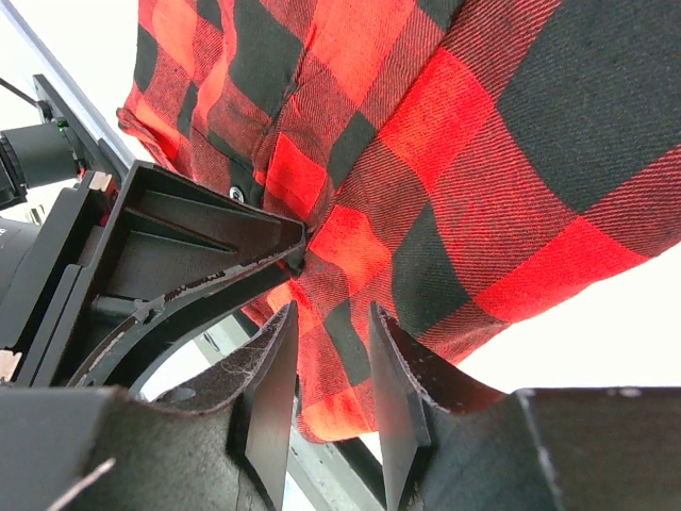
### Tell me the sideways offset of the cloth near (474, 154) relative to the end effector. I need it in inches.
Right: 1.6 in.

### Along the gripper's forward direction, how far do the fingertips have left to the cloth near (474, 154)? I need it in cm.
2.0 cm.

